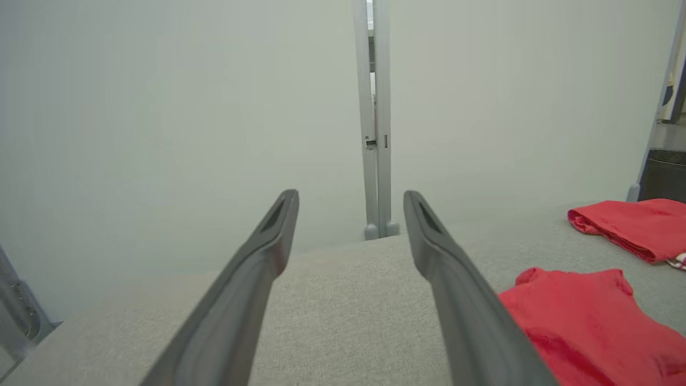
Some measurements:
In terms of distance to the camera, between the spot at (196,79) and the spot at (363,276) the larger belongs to the spot at (196,79).
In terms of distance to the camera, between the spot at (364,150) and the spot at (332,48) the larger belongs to the spot at (364,150).
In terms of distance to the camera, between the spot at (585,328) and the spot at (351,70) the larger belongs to the spot at (351,70).
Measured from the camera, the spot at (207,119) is 625 millimetres away.
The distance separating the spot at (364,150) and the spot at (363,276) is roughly 412 millimetres.
